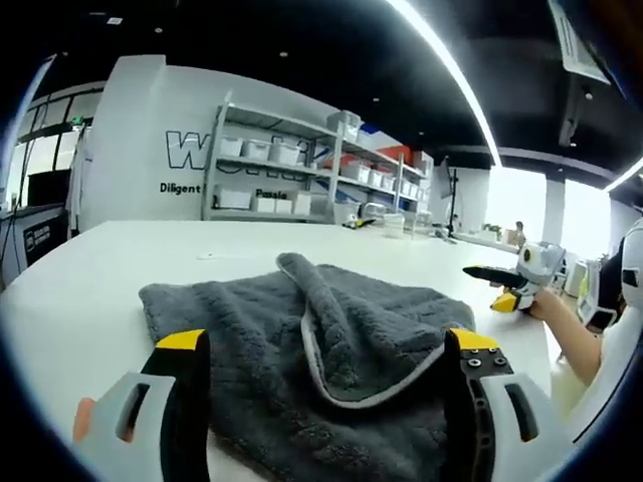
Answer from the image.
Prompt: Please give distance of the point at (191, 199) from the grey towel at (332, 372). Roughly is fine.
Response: Estimated: 262 cm.

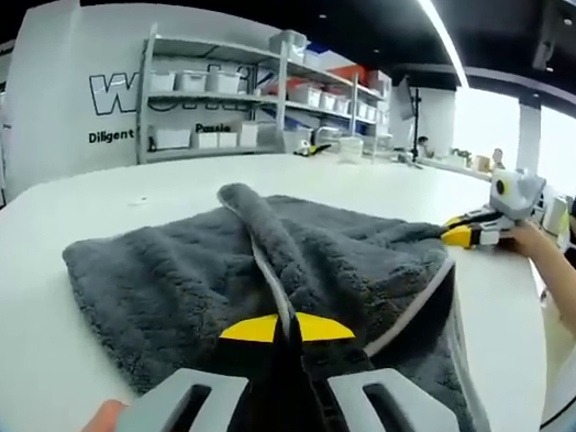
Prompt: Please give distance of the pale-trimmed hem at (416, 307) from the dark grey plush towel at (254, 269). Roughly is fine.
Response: Estimated: 11 cm.

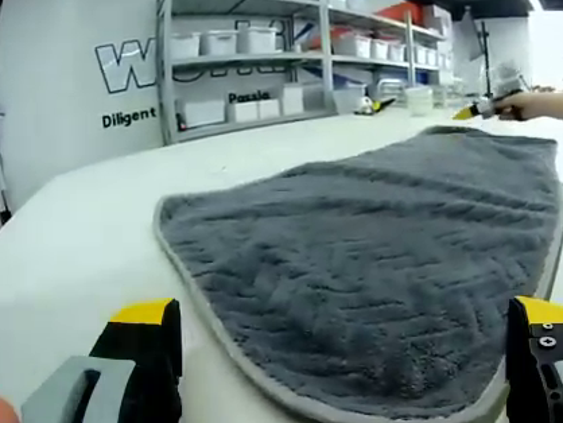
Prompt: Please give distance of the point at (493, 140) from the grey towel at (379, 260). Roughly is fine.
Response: Estimated: 46 cm.

